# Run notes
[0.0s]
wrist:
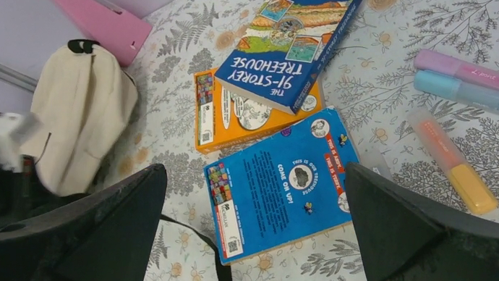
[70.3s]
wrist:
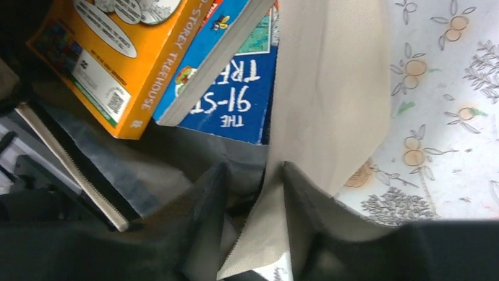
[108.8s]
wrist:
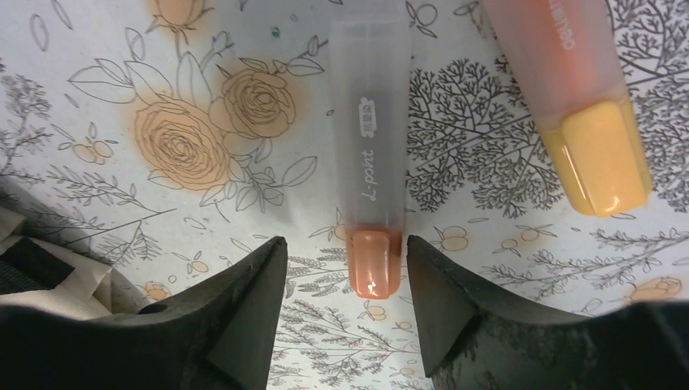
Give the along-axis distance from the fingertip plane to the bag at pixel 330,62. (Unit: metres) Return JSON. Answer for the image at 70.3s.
{"estimate_m": 0.076}
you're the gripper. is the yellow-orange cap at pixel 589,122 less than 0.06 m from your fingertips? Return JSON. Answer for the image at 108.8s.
{"estimate": false}
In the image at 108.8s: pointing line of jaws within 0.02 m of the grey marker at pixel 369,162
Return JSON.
{"estimate": false}
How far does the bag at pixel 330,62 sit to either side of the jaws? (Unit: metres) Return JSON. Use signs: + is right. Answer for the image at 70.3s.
{"right_m": 0.047}
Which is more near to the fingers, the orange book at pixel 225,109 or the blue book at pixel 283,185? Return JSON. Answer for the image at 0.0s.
{"estimate": "blue book"}
